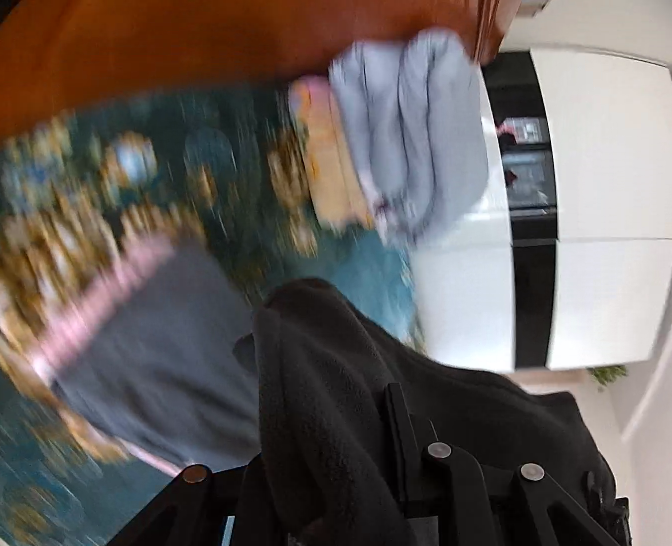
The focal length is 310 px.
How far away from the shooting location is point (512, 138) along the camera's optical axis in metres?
1.255

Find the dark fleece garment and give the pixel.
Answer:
[335, 388]

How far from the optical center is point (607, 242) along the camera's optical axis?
4.070ft

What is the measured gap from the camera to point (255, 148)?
23.85 inches

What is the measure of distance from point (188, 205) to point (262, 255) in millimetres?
201

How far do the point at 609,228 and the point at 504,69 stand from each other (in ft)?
3.407

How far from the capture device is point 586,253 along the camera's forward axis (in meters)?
1.331

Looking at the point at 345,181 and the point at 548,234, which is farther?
the point at 548,234

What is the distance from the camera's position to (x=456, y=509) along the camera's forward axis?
4.7cm

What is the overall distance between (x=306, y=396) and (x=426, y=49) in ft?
1.914

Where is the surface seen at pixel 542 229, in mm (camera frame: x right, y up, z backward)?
(1112, 261, -1389)

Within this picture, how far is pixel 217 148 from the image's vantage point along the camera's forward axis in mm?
516

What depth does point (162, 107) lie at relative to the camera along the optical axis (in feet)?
1.306

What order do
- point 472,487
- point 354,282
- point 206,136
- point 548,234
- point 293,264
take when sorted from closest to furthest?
point 472,487 → point 206,136 → point 293,264 → point 354,282 → point 548,234

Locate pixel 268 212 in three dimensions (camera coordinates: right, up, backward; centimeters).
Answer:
(-14.5, 13.1, -64.4)

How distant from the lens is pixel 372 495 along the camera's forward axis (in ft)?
0.197

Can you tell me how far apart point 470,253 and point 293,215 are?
1.216m

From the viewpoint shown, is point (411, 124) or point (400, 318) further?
point (400, 318)
